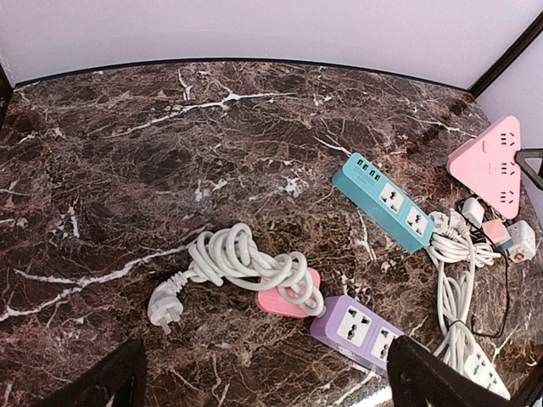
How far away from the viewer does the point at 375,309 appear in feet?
1.059

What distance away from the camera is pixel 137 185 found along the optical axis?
31.4 centimetres

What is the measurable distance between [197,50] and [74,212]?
321mm

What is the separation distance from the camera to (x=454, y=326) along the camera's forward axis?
30.2 centimetres

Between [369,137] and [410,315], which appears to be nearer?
[410,315]

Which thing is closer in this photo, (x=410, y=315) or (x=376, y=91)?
(x=410, y=315)

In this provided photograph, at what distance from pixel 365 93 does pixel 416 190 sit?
0.677ft

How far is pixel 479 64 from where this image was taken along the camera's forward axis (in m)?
0.607

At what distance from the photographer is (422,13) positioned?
1.411 ft

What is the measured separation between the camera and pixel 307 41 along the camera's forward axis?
46.7 cm

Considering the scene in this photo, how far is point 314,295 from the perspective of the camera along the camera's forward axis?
26.6cm

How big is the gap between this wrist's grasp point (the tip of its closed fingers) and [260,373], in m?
0.207

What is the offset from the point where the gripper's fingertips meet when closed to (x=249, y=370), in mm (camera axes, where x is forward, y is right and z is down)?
(169, -18, 114)

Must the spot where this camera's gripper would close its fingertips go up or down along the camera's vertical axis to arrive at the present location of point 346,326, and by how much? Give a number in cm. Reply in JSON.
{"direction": "down", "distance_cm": 6.7}

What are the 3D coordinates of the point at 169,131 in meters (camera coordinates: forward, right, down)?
(0.355, -0.122, -0.094)

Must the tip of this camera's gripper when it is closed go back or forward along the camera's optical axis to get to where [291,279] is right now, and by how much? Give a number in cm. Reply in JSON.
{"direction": "forward", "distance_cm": 16.4}

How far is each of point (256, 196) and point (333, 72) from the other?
1.033 ft

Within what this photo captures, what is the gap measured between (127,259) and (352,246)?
26.4 centimetres

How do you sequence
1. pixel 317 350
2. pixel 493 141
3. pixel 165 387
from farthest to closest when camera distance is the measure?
pixel 493 141 > pixel 317 350 > pixel 165 387

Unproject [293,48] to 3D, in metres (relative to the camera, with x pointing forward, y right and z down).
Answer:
(0.476, 0.052, -0.283)

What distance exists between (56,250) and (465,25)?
84.4 centimetres

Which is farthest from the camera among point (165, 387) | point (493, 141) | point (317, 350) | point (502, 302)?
point (502, 302)

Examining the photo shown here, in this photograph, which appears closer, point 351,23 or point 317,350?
point 317,350

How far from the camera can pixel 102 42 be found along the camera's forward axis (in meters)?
0.353

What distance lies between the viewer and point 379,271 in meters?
0.347

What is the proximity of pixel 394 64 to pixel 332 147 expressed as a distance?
0.339m

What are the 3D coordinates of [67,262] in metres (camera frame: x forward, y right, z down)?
(0.256, -0.208, 0.061)
